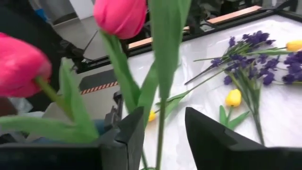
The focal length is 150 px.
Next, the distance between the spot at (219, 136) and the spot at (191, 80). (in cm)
Around 45.0 centimeters.

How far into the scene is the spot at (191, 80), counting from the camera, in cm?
It's roughly 50.1 centimeters from the lens.

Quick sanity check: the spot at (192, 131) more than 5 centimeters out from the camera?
yes

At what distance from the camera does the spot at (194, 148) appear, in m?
0.087 meters, roughly.

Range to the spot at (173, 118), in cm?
Roughly 40.7 centimeters from the viewpoint.

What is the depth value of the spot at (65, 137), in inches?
4.2 inches.

